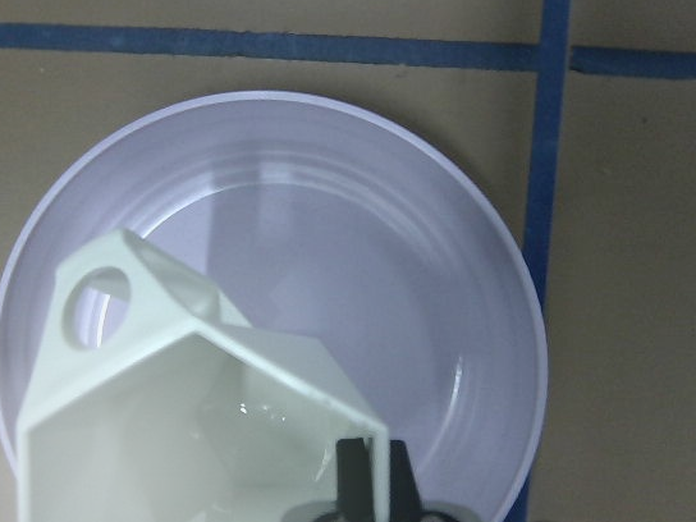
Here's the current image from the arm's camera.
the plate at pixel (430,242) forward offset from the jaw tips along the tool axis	63 mm.
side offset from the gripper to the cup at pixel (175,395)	Left by 65 mm.
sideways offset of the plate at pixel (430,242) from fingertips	Right by 24 mm.
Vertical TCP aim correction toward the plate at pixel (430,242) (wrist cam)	Up.
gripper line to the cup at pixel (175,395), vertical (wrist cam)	Up by 7 mm.
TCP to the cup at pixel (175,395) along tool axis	39 mm.
